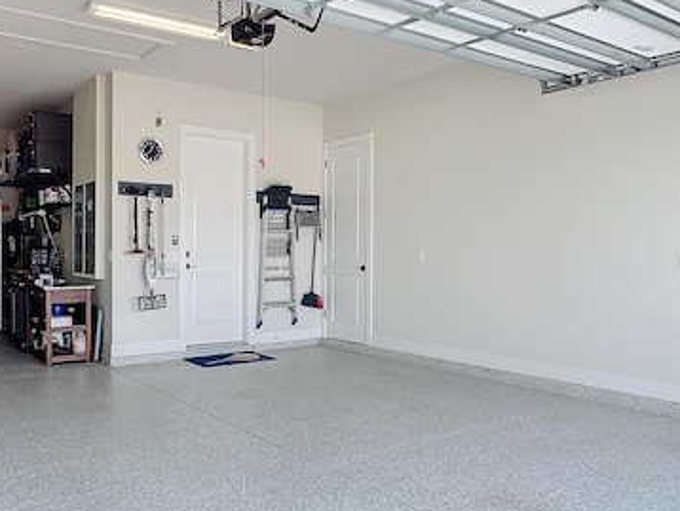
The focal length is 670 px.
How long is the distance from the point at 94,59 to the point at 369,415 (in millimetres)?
4421

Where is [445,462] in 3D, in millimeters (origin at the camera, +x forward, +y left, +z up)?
(4030, -624, -1230)

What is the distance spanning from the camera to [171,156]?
751 centimetres

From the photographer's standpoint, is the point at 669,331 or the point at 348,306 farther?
the point at 348,306

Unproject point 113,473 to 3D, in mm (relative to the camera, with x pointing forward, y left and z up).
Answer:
(3723, 1265, -1214)

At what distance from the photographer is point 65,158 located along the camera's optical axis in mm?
8315

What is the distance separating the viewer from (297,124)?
854cm

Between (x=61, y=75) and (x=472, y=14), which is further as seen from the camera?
(x=61, y=75)

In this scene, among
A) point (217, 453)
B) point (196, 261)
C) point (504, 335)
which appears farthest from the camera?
point (196, 261)

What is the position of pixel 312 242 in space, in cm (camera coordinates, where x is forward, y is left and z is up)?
(870, 36, 17)

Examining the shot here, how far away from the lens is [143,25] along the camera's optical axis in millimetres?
5383

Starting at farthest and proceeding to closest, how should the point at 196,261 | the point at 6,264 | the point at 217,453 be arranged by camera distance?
the point at 6,264, the point at 196,261, the point at 217,453

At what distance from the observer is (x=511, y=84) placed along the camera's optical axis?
6450mm

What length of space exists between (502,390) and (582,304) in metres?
1.03

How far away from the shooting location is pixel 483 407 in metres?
5.45

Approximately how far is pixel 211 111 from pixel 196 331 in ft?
8.46

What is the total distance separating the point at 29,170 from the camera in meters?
8.27

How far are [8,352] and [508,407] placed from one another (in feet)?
19.6

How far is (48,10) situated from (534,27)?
12.1 feet

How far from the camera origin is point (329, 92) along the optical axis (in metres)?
7.99

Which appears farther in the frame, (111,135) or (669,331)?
(111,135)

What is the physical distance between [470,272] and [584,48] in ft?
8.52

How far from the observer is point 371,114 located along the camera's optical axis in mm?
8043
